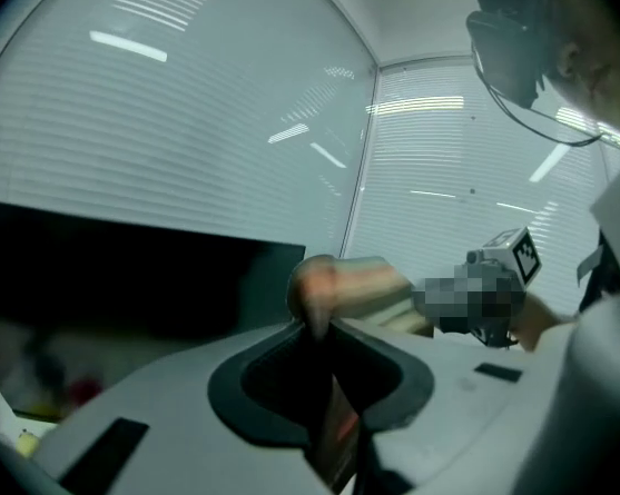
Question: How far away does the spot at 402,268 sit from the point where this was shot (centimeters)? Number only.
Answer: 64.3

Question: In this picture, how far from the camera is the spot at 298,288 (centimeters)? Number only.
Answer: 11.3

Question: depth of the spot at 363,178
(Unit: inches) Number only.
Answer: 30.6

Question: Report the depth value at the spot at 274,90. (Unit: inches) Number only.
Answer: 15.1

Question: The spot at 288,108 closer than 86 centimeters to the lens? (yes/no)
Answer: yes

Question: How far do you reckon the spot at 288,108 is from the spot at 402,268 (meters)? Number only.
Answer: 0.724

